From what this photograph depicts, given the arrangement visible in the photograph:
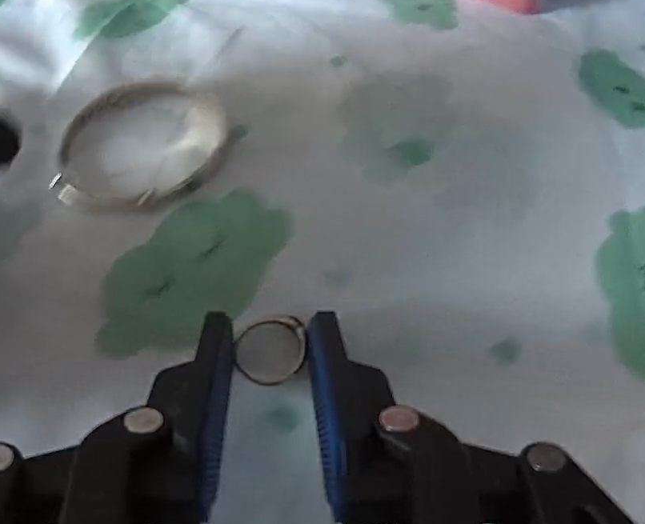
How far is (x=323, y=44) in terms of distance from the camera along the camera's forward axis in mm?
198

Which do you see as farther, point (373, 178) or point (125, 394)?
point (373, 178)

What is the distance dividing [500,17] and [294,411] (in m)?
0.209

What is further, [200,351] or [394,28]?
[394,28]

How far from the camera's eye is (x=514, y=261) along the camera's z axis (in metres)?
0.141

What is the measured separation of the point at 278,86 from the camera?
18.3cm

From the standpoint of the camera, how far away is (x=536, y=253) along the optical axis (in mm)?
143

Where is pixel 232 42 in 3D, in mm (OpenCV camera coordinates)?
(-39, -97, 199)

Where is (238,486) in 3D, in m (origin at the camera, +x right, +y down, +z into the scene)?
(-0.018, 0.054, 0.107)

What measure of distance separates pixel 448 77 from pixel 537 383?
126 mm

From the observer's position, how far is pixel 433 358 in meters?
0.127

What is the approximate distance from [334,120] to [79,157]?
0.318 ft

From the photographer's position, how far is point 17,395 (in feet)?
0.367

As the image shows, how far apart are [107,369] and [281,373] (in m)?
0.046

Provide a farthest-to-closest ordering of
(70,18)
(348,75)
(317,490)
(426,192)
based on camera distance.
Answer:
(70,18), (348,75), (426,192), (317,490)

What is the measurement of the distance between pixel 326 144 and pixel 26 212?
4.29 inches

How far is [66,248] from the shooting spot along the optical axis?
0.466 ft

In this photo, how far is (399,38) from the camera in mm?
201

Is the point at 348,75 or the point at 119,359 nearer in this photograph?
the point at 119,359

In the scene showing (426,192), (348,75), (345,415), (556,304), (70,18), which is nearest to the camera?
(345,415)

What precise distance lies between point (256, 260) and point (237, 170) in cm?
3.6

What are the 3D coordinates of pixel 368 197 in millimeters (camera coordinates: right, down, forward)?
(15, -20, 155)

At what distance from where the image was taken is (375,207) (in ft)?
0.501
